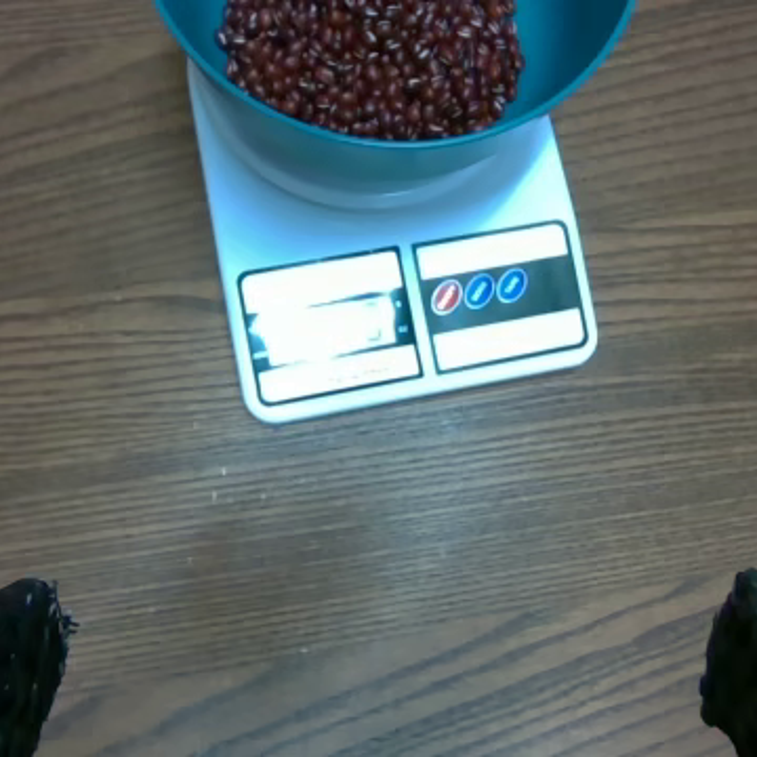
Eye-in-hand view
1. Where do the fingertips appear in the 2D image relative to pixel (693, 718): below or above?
above
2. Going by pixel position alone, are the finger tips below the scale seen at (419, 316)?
yes
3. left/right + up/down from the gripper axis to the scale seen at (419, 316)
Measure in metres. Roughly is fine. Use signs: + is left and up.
-0.01, -0.03
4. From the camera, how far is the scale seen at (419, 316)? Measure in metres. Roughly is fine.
0.29
